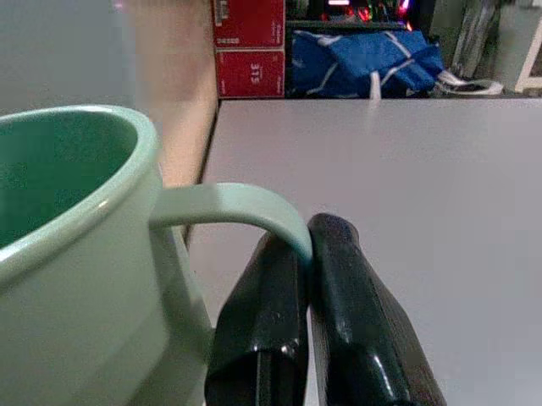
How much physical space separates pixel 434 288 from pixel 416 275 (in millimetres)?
17

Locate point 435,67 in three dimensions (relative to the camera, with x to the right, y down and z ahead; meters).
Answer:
(0.391, -0.327, 0.823)

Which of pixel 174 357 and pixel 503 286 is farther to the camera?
pixel 503 286

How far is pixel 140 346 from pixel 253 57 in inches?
28.53

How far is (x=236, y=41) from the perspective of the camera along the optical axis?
2.290 feet

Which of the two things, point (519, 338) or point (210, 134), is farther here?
point (210, 134)

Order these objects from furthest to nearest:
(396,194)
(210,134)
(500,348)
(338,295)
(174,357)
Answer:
(210,134), (396,194), (500,348), (174,357), (338,295)

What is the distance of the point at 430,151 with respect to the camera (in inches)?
19.17

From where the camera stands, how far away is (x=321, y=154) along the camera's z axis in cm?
47.8

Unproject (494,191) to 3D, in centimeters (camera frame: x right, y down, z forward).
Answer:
(25.2, -1.3, 38.9)

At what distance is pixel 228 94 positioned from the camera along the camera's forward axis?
74.8 cm

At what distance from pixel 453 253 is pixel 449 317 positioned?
0.253 feet

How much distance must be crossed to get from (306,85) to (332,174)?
428mm

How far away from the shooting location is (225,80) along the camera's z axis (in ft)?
2.405

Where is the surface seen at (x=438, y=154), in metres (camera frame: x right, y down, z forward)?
(0.230, -0.068, 0.478)

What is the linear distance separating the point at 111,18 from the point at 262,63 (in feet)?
1.890

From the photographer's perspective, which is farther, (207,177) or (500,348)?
(207,177)

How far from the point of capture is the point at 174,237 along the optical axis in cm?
8.9

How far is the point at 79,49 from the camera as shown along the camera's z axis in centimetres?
19.8

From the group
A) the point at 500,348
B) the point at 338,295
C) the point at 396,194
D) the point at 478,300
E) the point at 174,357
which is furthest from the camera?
the point at 396,194

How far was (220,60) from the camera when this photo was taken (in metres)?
0.710

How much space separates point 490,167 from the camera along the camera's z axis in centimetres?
44.4
